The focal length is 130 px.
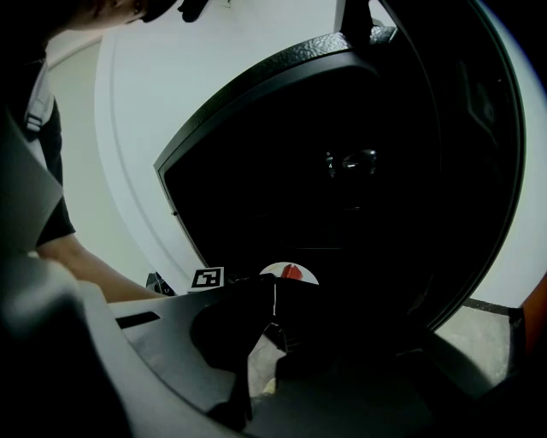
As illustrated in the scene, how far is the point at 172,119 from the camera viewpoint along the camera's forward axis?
432 mm

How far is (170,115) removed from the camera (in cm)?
42.4

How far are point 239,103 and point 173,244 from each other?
2.236 ft

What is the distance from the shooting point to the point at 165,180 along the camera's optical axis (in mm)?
193

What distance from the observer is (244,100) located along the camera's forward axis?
8.5 centimetres

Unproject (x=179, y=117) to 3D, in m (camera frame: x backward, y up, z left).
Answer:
(-0.445, 0.473, 0.454)

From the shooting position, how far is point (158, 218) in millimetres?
479

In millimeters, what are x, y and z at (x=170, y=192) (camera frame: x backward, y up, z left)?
(-204, 44, 195)

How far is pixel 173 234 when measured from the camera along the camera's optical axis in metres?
0.529

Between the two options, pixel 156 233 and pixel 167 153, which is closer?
pixel 167 153

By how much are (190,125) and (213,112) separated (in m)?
0.043

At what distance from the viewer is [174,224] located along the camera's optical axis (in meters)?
0.527

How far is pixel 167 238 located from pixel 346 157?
72.4 cm

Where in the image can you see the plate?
[276, 270]

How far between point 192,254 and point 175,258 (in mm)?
91

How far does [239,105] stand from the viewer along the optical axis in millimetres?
89
